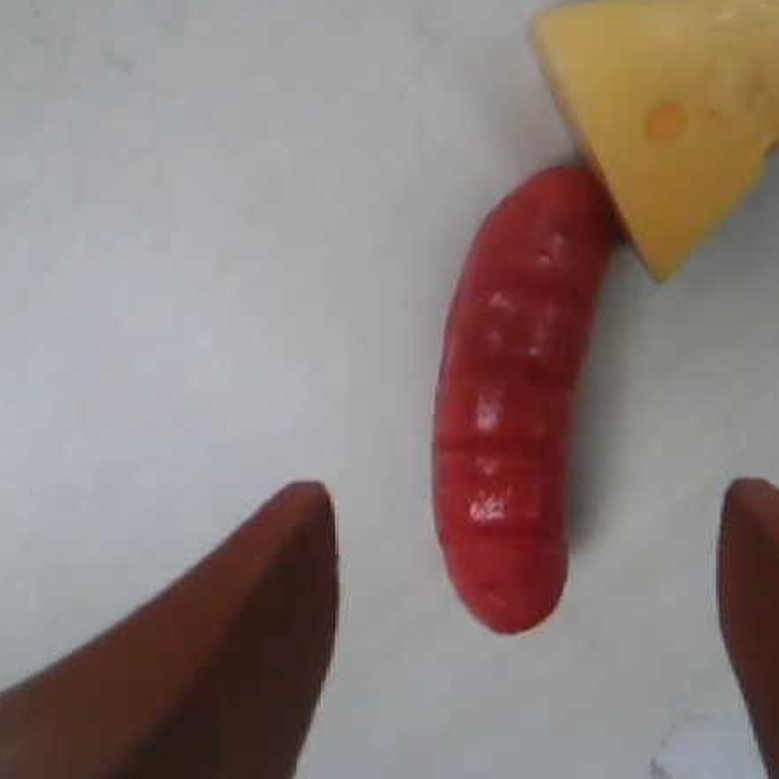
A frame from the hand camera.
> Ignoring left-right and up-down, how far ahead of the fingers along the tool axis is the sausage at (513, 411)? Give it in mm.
44 millimeters.
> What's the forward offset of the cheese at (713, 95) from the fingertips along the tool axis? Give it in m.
0.050 meters.
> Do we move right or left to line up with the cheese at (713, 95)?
Right.
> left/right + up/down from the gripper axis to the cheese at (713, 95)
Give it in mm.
Right 31 millimeters / up 56 millimeters.
